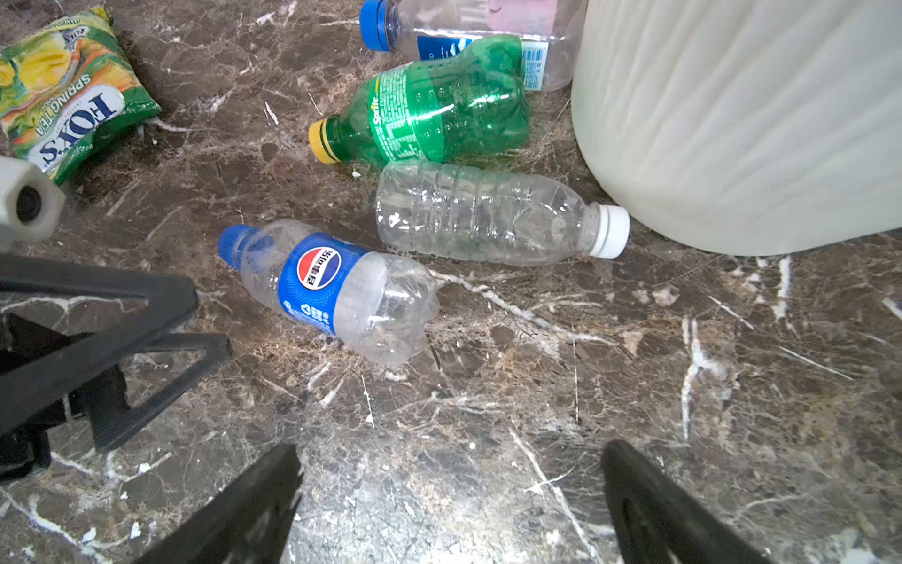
* **in-plane offset from the tool axis to the yellow-green snack packet (mm; use signs: + is right and up):** (-328, 80)
* **the green Sprite bottle at (439,110) side-to-side offset from the fingertips (mm; use signs: + is right):** -4
* **Aim at the green Sprite bottle at (439,110) image vertical direction:** up
* **claw tip to the blue-capped bottle at (364,296) distance (mm):** 106
